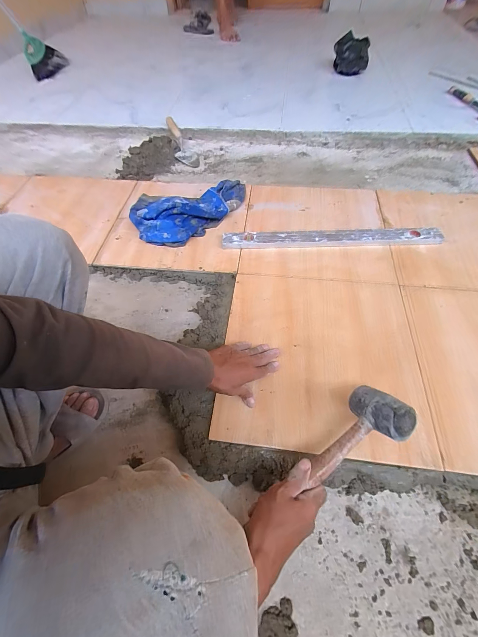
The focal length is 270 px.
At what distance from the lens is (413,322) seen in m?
0.60

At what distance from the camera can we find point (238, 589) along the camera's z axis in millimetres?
133

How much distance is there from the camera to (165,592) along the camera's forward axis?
114mm

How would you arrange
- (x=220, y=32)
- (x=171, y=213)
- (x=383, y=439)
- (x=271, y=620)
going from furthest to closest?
(x=220, y=32) > (x=171, y=213) > (x=383, y=439) > (x=271, y=620)

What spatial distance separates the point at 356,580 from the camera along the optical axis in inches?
15.79

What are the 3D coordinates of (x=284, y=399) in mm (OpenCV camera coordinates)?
(89, 157, 521)

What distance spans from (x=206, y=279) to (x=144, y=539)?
61.8 centimetres

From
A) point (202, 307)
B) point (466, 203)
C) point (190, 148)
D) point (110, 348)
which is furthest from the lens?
point (190, 148)

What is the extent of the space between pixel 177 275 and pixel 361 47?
4.796ft

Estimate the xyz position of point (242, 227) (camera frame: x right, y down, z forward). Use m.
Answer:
(0.010, -0.270, 0.792)

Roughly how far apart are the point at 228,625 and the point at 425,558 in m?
0.47

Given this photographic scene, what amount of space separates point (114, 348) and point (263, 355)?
295 millimetres

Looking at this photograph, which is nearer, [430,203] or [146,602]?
[146,602]

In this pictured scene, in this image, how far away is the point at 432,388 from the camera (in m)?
0.53

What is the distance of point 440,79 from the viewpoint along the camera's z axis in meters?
1.25

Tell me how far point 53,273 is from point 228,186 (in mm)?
684

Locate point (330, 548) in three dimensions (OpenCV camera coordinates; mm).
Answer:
(144, 362, 422)

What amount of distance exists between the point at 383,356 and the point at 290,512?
369mm

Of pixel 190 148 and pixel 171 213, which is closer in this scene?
pixel 171 213

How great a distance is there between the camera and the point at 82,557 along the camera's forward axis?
123 mm

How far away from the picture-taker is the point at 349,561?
1.354 feet

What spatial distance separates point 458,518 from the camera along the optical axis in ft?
1.43

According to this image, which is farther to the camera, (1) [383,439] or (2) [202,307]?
(2) [202,307]
